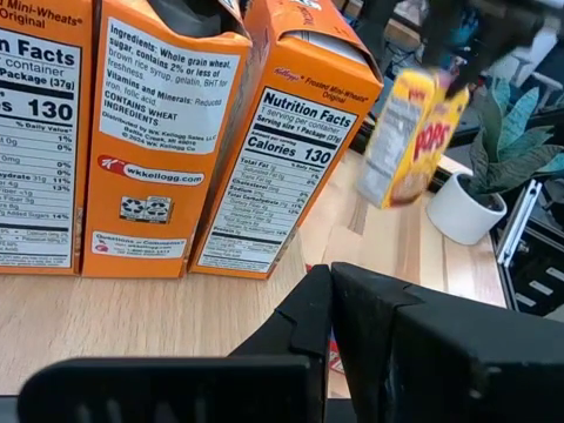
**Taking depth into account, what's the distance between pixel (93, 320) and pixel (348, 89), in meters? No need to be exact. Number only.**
0.13

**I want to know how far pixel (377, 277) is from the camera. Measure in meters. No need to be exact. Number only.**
0.09

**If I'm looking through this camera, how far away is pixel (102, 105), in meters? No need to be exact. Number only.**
0.11

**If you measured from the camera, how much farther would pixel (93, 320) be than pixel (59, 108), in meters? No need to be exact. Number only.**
0.05

